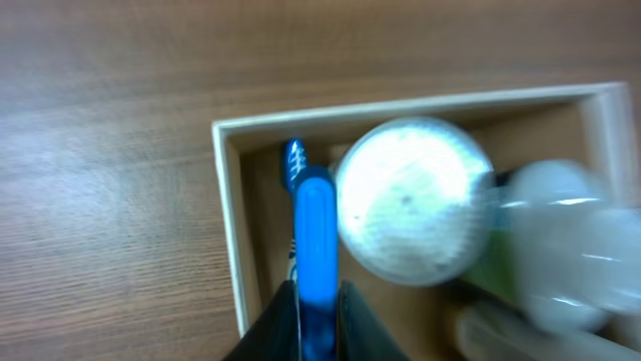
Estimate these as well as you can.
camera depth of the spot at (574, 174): 149 mm.
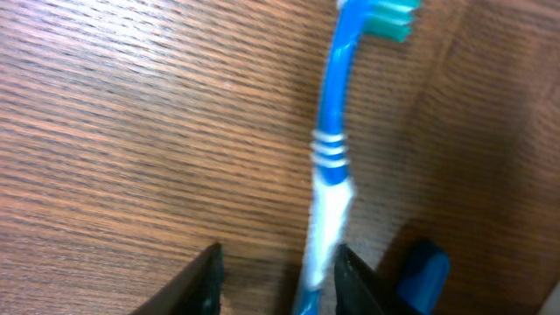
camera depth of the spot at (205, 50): 79 mm.
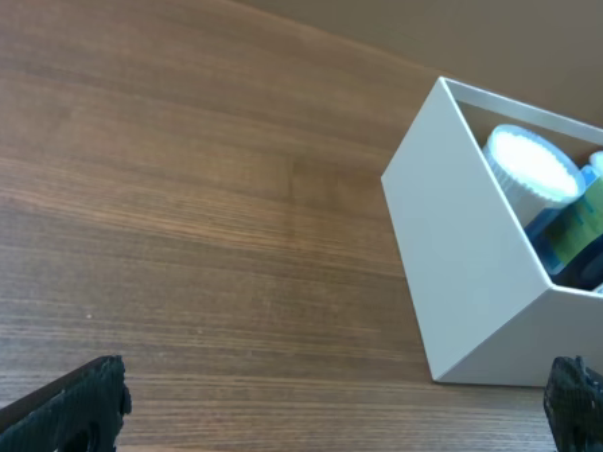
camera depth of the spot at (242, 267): 270 mm.
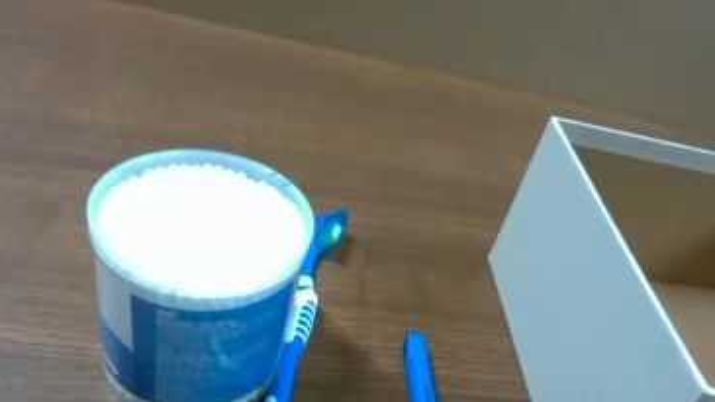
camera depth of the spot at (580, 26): 593 mm.
